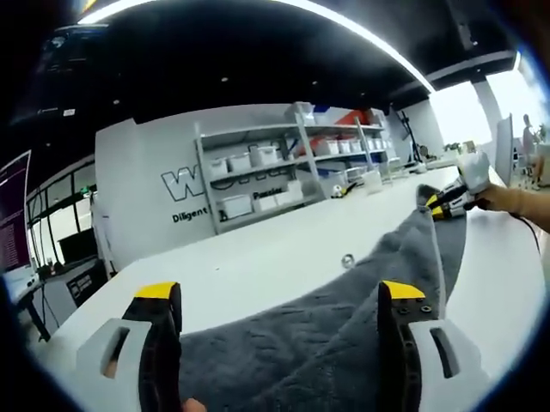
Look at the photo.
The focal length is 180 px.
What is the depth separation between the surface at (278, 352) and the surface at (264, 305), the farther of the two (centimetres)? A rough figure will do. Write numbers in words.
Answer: Ten centimetres.
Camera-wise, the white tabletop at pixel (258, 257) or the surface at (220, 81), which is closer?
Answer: The white tabletop at pixel (258, 257).
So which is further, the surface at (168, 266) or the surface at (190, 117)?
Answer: The surface at (190, 117).
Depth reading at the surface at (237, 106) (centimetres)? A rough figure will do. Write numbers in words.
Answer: Two hundred eighty-one centimetres.
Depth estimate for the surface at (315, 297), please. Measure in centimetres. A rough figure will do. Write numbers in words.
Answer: Twenty-one centimetres.
